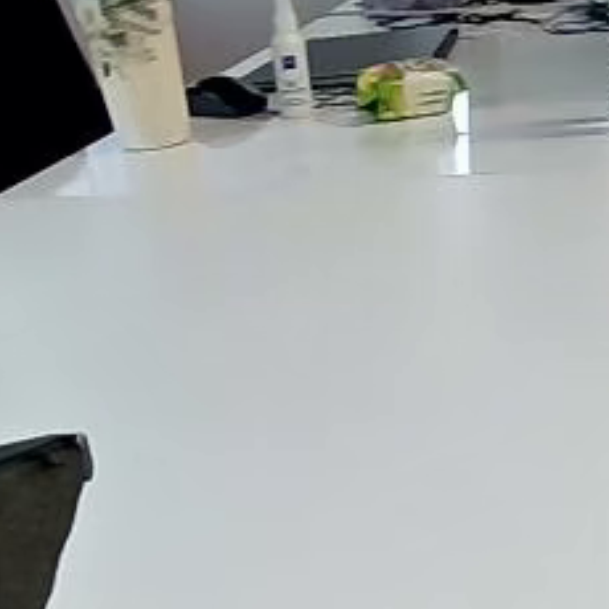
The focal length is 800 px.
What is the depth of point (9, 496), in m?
0.081
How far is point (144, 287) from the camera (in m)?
0.488
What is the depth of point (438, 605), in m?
0.244
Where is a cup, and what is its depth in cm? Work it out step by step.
Location: (136, 48)
Endpoints: (91, 62), (177, 49)
Apparent size = √((177 − 91)² + (62 − 49)²) = 87 px
Physical size ≈ 7.9 cm
Distance = focal length × physical size / apparent size = 800 × 7.9 / 87 = 72.6 cm
